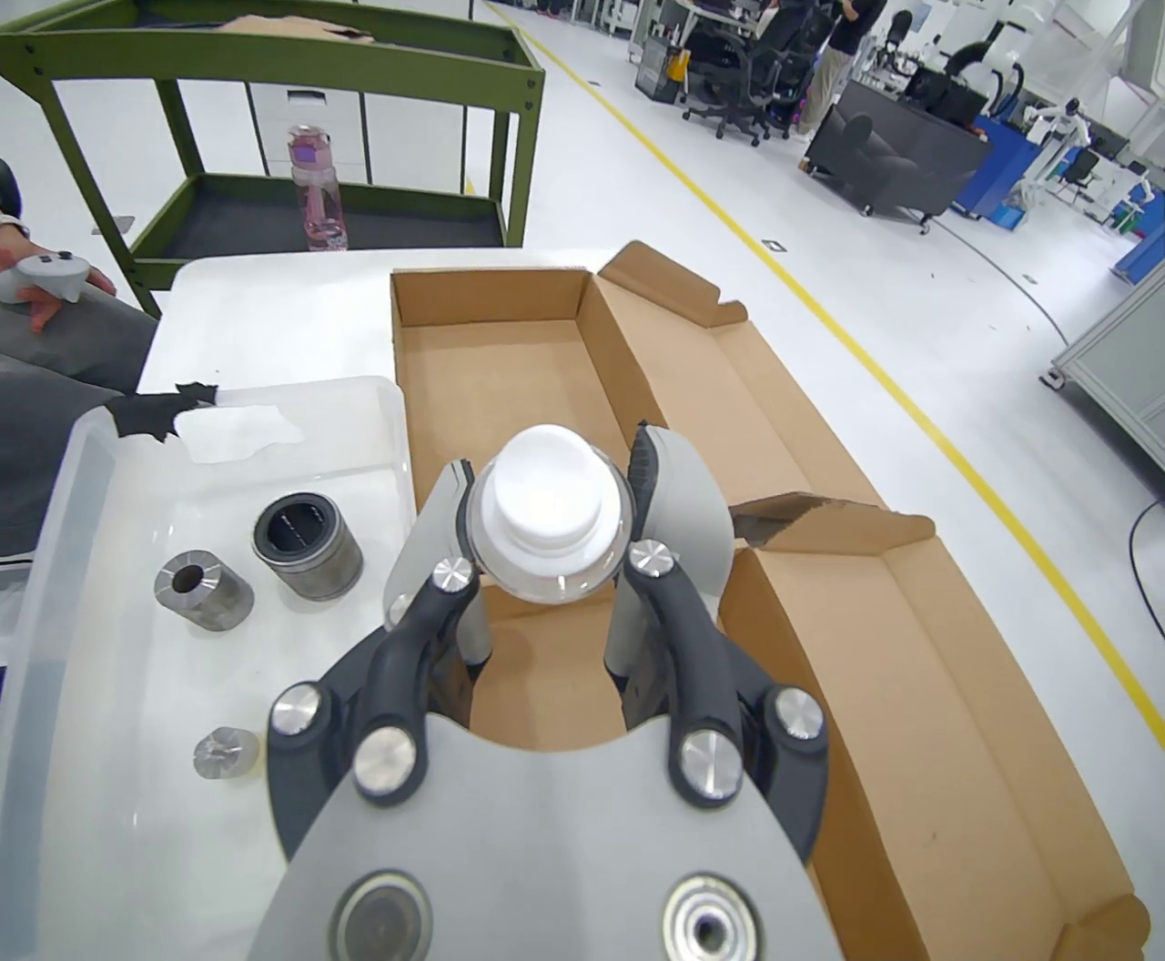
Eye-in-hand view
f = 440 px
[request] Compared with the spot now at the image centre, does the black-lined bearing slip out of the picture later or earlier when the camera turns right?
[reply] Earlier.
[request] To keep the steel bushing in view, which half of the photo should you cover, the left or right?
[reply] Right.
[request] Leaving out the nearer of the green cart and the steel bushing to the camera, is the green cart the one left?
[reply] Yes.
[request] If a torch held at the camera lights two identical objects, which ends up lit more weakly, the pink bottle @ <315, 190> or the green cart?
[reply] The pink bottle.
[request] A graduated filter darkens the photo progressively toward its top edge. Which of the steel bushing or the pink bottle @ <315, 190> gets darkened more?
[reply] The pink bottle.
